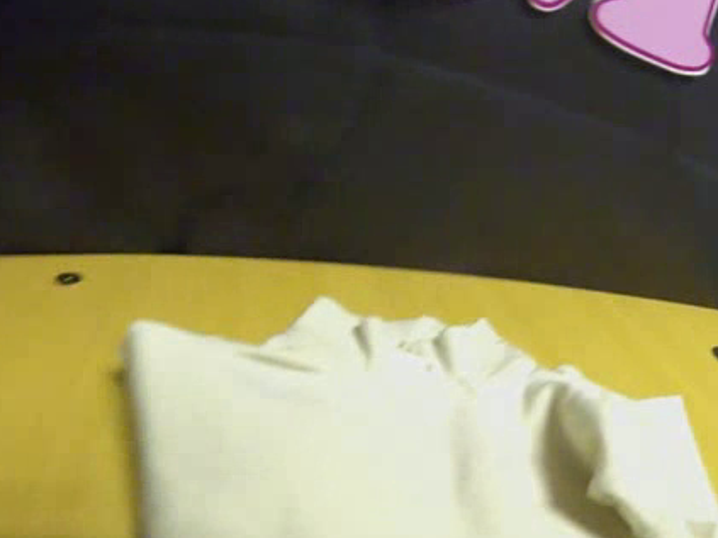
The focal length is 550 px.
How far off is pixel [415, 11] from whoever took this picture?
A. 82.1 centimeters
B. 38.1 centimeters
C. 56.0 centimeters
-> B
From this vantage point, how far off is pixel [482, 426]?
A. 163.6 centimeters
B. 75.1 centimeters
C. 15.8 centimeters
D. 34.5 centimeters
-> D
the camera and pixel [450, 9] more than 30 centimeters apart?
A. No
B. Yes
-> B
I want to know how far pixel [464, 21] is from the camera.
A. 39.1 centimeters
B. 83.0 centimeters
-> A
